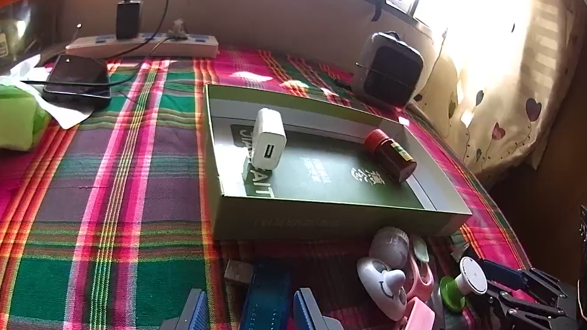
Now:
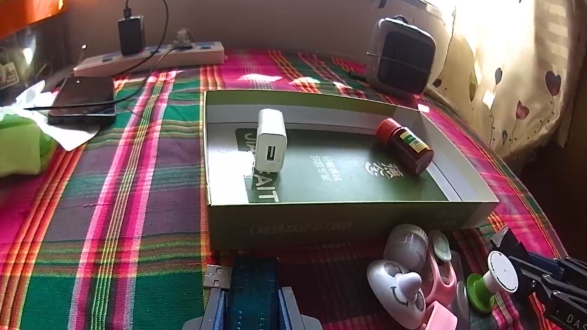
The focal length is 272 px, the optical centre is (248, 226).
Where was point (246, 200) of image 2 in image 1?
[245, 193]
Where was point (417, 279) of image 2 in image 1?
[402, 276]
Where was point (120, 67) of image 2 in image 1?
[114, 50]
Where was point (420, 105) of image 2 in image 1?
[400, 118]
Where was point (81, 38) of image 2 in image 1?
[76, 16]
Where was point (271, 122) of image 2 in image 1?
[270, 122]
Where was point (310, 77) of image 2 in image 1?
[299, 81]
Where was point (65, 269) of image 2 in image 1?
[60, 252]
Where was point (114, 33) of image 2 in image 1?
[111, 15]
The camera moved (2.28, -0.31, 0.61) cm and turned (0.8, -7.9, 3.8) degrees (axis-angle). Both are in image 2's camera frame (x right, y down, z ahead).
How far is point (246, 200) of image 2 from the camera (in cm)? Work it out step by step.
Same point in image 1: (245, 193)
Lens distortion: small
Without the rotation = (245, 193) rotated by (-0.8, 7.9, -3.8) degrees = (281, 196)
Shift in x = 281 − 246 = 35 px
Pixels from centre = 281 − 248 = 33 px
Depth = (focal length × move right − pixels from centre × move ahead) / shift = (272 × 2.28 − 33 × 0.61) / 35 = (620.16 − 20.13) / 35 = 600.03 / 35 = 17.1 cm
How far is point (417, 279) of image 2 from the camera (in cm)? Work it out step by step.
Same point in image 1: (402, 276)
Lens distortion: too large to triangulate
Depth ≈ 11.8 cm
